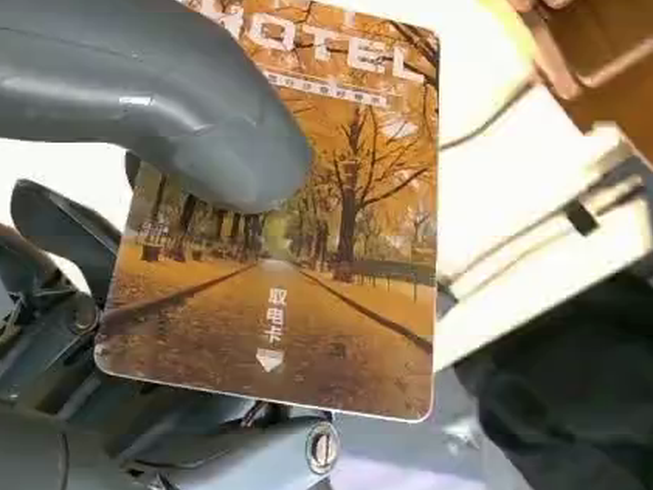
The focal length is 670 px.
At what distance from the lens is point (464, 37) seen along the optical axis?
0.380m

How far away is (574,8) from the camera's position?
180mm

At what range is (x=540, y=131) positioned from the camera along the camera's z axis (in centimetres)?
49.2

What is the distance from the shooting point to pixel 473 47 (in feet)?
1.279

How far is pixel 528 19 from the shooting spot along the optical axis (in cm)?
18.1

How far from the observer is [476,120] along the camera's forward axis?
0.450 m

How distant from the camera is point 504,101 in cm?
44.7

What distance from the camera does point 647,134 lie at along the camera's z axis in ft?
0.601

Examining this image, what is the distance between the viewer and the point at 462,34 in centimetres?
37.6
